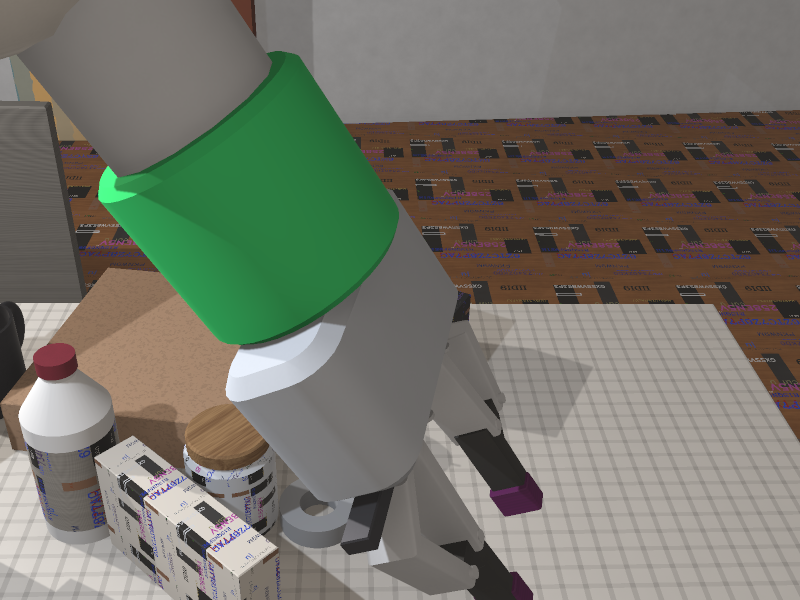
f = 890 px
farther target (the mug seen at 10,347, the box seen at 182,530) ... the mug
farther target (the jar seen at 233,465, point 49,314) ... point 49,314
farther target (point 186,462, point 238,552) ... point 186,462
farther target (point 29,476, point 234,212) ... point 29,476
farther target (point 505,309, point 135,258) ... point 135,258
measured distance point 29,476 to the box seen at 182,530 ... 10 inches
